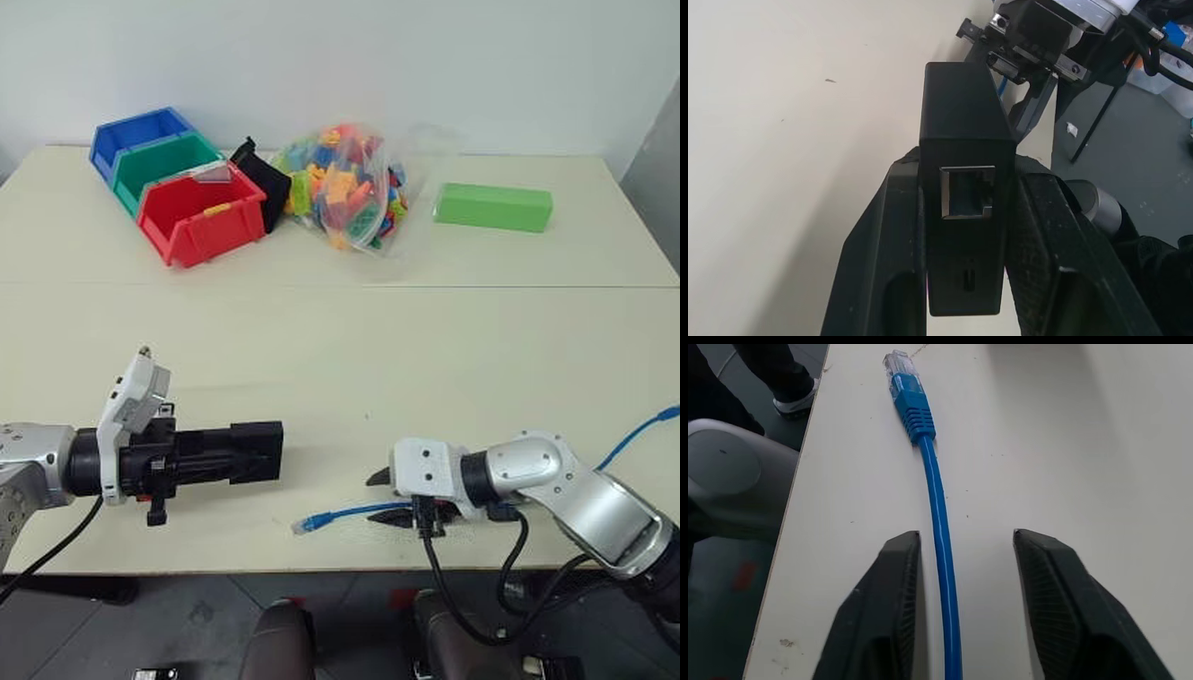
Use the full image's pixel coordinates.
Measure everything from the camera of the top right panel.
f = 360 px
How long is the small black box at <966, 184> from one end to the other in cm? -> 7.1 cm.
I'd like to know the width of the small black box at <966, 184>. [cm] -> 1.8 cm.
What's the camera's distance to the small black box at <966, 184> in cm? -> 7.6 cm.
